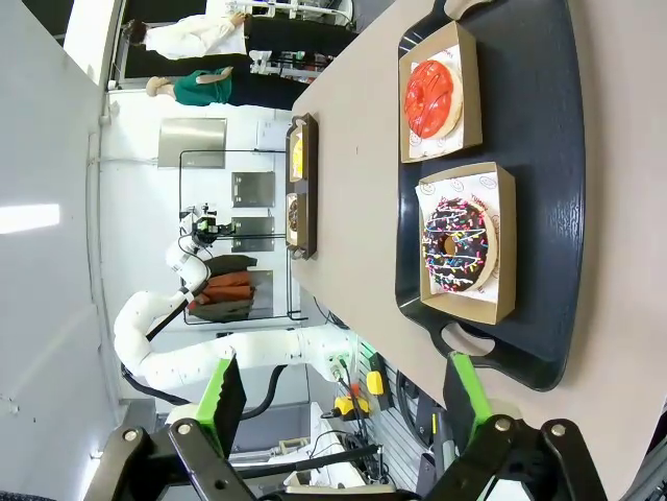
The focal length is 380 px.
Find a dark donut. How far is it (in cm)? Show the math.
Location: (454, 227)
Endpoints: (455, 198), (455, 291)
Apparent size = 291 - 198 = 93 px
Actual size ≈ 9.5 cm
Distance from the camera = focal length · actual size / apparent size = 380 · 9.5 / 93 = 38.8 cm
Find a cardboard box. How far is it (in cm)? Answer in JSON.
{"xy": [452, 36], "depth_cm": 34.6}
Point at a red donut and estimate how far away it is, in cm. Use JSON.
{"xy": [434, 96], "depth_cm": 38.5}
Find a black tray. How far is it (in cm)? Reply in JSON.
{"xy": [526, 52], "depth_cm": 28.8}
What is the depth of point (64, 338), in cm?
298.2
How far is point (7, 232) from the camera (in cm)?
205.7
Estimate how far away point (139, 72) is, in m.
3.402
